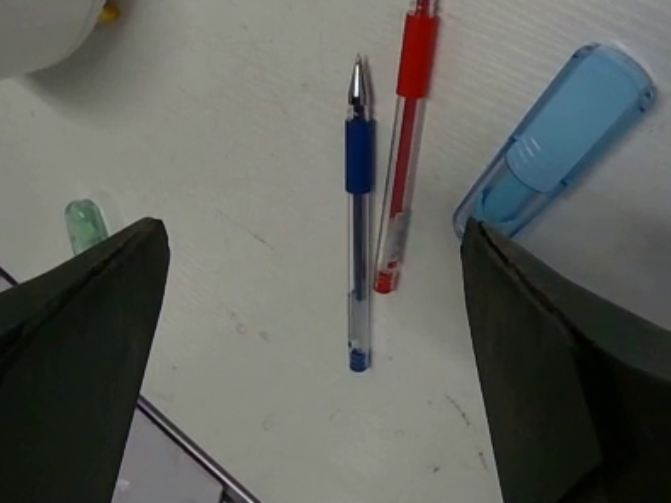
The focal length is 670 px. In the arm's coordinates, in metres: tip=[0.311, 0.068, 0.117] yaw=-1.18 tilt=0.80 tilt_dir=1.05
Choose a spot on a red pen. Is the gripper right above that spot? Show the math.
Red pen: at (418, 36)
Where the gripper would land: (486, 136)
Error right in the image: about -0.024 m
Error up in the image: about 0.035 m
Image right, in the arm's axes = (cos(yaw), sin(yaw)) = (cos(-1.18), sin(-1.18)) = (0.381, -0.925)
Image up, in the arm's axes = (-sin(yaw), cos(yaw)) = (0.925, 0.381)
Move = error right * image right + error up * image up = -0.024 * (0.381, -0.925) + 0.035 * (0.925, 0.381) = (0.023, 0.036) m
New position = tip + move = (0.311, 0.068) + (0.023, 0.036) = (0.334, 0.104) m
Distance to move = sqrt(0.023^2 + 0.036^2) = 0.043 m
Lined up (within 0.02 m)? 0.043 >= 0.02, so no
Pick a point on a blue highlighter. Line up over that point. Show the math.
Blue highlighter: at (597, 99)
Where the gripper would land: (486, 136)
Error right in the image: about 0.039 m
Error up in the image: about 0.021 m
Image right, in the arm's axes = (cos(yaw), sin(yaw)) = (cos(-1.18), sin(-1.18)) = (0.381, -0.925)
Image up, in the arm's axes = (-sin(yaw), cos(yaw)) = (0.925, 0.381)
Move = error right * image right + error up * image up = 0.039 * (0.381, -0.925) + 0.021 * (0.925, 0.381) = (0.034, -0.028) m
New position = tip + move = (0.311, 0.068) + (0.034, -0.028) = (0.345, 0.040) m
Distance to move = sqrt(0.034^2 + (-0.028)^2) = 0.044 m
Lined up before the move (within 0.02 m)? 0.044 >= 0.02, so no
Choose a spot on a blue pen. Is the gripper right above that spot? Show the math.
Blue pen: at (359, 124)
Where the gripper would land: (486, 136)
Error right in the image: about -0.049 m
Error up in the image: about 0.000 m
Image right, in the arm's axes = (cos(yaw), sin(yaw)) = (cos(-1.18), sin(-1.18)) = (0.381, -0.925)
Image up, in the arm's axes = (-sin(yaw), cos(yaw)) = (0.925, 0.381)
Move = error right * image right + error up * image up = -0.049 * (0.381, -0.925) + 0.000 * (0.925, 0.381) = (-0.019, 0.045) m
New position = tip + move = (0.311, 0.068) + (-0.019, 0.045) = (0.292, 0.113) m
Distance to move = sqrt((-0.019)^2 + 0.045^2) = 0.049 m
Lined up (within 0.02 m)? 0.049 >= 0.02, so no
